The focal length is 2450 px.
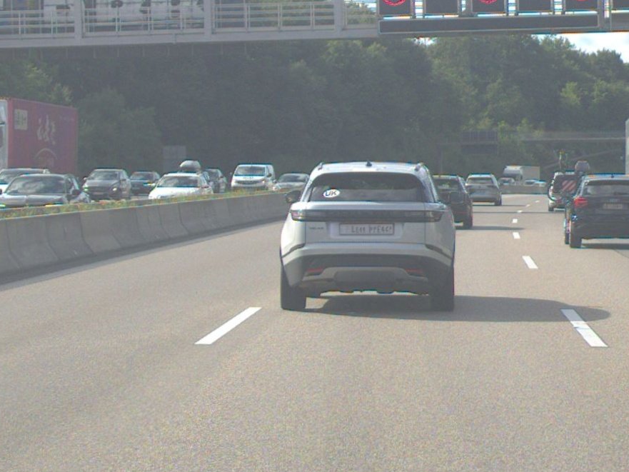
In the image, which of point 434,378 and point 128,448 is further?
point 434,378

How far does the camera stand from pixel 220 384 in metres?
17.6

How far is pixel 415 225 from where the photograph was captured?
81.4ft

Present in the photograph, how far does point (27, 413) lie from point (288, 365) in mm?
4108

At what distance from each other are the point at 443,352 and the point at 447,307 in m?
6.80

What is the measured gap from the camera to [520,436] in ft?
46.7

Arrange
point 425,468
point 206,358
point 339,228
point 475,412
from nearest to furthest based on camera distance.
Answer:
1. point 425,468
2. point 475,412
3. point 206,358
4. point 339,228

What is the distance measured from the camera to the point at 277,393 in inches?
669

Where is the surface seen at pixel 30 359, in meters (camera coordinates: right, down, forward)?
(-2.28, 0.98, 19.80)

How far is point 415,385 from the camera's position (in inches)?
693

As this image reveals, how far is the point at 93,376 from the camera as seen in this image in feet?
59.7

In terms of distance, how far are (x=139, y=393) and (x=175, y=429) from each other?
2473mm

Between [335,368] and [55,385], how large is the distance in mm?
2648

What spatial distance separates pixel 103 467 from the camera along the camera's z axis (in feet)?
41.7

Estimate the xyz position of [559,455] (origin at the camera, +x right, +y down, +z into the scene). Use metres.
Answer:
(1.34, 1.19, 13.36)

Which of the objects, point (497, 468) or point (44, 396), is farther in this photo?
point (44, 396)

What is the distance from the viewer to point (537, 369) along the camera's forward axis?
19128 mm

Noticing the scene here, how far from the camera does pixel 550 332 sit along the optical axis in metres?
23.4

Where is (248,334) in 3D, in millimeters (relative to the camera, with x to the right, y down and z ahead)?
(-615, 918, 23083)

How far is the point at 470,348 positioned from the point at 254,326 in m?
3.47

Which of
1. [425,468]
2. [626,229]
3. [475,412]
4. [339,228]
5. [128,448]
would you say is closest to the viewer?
[425,468]

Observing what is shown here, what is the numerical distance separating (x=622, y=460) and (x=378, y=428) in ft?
7.30

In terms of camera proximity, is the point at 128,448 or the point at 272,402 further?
the point at 272,402
